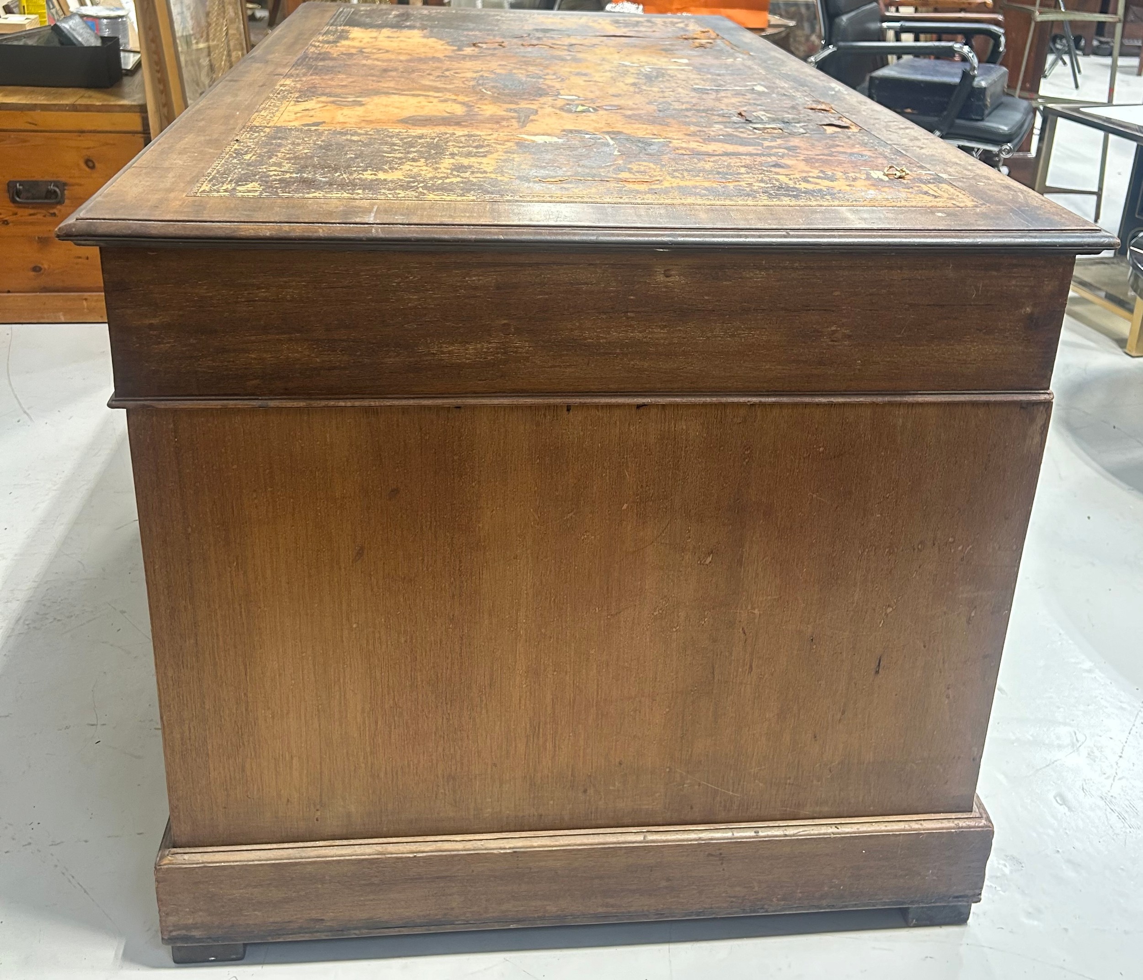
distance from camera to the plinth base of desk = 2.1 m
distance between the plinth base of desk @ [567, 875] and the wooden foot @ [208, 953] = 0.4 m
the desk back panel @ [575, 608] distance from lens = 2.0 m
the wooden foot @ [208, 953] depth estimate = 2.1 m
distance camera to the chair armrest @ [916, 50] = 4.4 m
distance camera to the spot at [645, 249] = 1.8 m
the spot at [797, 265] z distance from camera = 1.8 m
estimated depth of the spot at [141, 376] = 1.8 m
